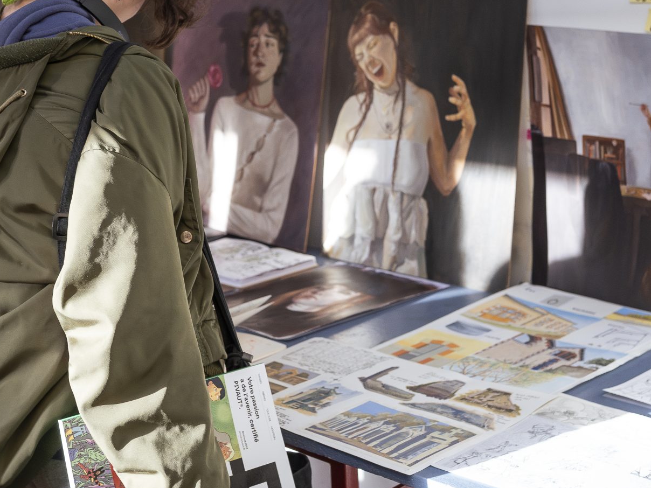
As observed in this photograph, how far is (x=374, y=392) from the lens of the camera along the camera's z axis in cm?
173

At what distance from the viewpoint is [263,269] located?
7.80 feet

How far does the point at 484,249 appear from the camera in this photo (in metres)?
2.16

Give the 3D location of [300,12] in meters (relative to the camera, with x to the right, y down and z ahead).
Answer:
(-0.05, -0.52, 2.43)

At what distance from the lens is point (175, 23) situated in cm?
151

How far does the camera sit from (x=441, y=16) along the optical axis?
2.17 m

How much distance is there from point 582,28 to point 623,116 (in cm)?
18

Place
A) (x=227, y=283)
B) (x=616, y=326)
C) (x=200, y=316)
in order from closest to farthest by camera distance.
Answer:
(x=200, y=316), (x=616, y=326), (x=227, y=283)

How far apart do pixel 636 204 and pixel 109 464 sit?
1091 mm

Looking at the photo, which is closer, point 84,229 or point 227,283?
point 84,229

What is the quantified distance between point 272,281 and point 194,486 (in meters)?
1.09

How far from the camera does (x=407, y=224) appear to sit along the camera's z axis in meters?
2.28

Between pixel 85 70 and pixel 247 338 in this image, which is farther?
pixel 247 338

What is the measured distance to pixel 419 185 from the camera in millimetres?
2254

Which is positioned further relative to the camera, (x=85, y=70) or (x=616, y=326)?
(x=616, y=326)

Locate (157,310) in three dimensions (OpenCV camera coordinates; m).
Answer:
(-0.18, 0.07, 1.20)

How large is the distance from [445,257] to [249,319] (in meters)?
0.42

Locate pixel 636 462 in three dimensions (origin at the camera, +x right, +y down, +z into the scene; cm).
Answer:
(41, 28, 146)

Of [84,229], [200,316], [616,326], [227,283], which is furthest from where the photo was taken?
[227,283]

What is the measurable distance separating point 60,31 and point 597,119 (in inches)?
41.9

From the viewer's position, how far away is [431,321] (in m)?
2.02

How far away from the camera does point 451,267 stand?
222 centimetres

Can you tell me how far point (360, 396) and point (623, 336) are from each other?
483mm
